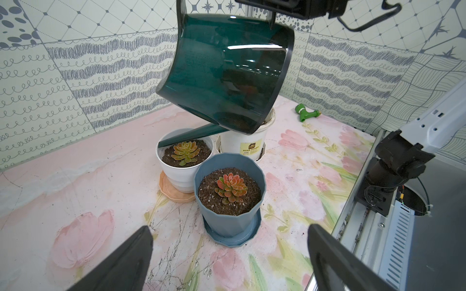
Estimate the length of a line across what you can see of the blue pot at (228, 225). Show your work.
True size: about 14.7 cm
Edge pixels: (215, 155), (247, 226)
Size in the image = sqrt((247 - 215)^2 + (226 - 155)^2) = 78 px
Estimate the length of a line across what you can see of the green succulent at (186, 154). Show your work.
True size: about 4.8 cm
Edge pixels: (182, 142), (189, 162)
Size in the image = sqrt((189 - 182)^2 + (162 - 142)^2) = 21 px
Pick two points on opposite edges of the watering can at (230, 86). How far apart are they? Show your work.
True size: about 14.4 cm
Edge pixels: (168, 72), (276, 97)
Size in the image = sqrt((276 - 168)^2 + (97 - 72)^2) = 111 px
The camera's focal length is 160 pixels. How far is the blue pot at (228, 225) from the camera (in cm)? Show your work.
Depth = focal length * true size / size in the image = 160 * 14.7 / 78 = 30.2 cm
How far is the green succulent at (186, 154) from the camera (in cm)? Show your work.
Depth = focal length * true size / size in the image = 160 * 4.8 / 21 = 36.6 cm
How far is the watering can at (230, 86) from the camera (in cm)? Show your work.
Depth = focal length * true size / size in the image = 160 * 14.4 / 111 = 20.8 cm
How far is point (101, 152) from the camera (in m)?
0.518
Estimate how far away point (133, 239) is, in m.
0.081
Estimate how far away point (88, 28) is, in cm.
46.7
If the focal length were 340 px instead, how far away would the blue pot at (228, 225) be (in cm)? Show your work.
Depth = focal length * true size / size in the image = 340 * 14.7 / 78 = 64.1 cm
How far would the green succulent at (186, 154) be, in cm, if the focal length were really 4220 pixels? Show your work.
Depth = focal length * true size / size in the image = 4220 * 4.8 / 21 = 964.6 cm
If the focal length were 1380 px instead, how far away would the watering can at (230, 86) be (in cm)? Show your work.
Depth = focal length * true size / size in the image = 1380 * 14.4 / 111 = 179.0 cm
